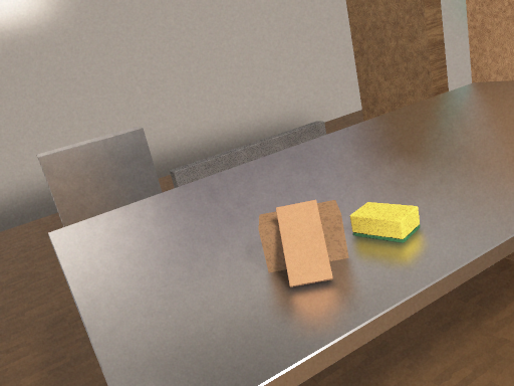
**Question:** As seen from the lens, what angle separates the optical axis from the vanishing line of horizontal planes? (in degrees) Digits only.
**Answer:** 17

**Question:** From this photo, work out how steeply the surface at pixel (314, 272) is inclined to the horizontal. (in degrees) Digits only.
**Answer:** 53

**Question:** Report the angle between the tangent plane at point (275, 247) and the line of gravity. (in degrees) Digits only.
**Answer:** 0

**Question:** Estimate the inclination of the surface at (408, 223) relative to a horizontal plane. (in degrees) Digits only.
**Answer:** 89

